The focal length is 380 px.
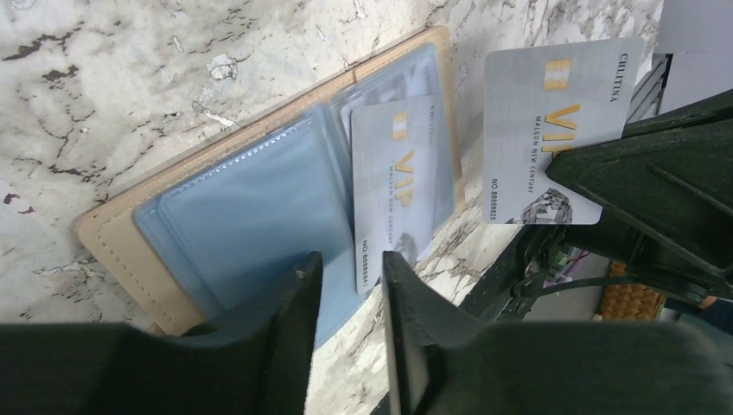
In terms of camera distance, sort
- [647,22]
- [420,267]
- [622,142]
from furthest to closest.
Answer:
[647,22] > [420,267] > [622,142]

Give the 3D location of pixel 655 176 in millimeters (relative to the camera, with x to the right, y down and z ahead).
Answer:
(115, -14, 149)

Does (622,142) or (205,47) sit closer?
(205,47)

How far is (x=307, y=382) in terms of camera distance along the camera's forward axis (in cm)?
12.7

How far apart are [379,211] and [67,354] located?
138 millimetres

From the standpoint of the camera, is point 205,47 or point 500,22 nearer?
point 205,47

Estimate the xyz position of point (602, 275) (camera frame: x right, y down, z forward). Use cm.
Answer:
(34.5, 9.4, 55.3)

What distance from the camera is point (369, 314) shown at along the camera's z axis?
0.201m

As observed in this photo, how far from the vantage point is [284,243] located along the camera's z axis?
0.137 m

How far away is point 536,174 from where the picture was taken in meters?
0.168

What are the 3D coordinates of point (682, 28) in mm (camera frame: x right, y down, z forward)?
(394, -231, 468)

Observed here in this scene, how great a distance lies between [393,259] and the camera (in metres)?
0.133

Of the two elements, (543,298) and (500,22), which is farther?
(543,298)

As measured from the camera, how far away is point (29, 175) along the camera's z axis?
0.087m

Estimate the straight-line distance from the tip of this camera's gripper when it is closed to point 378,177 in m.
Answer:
0.036

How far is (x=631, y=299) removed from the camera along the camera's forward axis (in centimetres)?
68.8

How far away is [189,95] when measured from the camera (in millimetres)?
106

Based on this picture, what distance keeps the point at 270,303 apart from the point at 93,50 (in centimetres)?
7.4

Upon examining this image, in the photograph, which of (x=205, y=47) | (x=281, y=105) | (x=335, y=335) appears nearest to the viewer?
(x=205, y=47)

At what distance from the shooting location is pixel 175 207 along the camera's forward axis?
107 millimetres

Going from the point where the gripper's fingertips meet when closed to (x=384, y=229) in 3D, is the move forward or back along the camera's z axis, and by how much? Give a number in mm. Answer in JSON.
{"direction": "forward", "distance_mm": 23}

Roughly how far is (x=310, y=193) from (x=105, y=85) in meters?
0.068

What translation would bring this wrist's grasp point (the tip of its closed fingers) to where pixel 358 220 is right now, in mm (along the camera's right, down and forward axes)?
(2, -15, 10)

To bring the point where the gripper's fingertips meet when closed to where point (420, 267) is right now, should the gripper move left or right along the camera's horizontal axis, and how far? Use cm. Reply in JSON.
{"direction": "right", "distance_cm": 3.7}

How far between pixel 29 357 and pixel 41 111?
0.079 meters

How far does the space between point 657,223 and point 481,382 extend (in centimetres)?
15.6

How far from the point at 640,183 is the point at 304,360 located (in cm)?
14.8
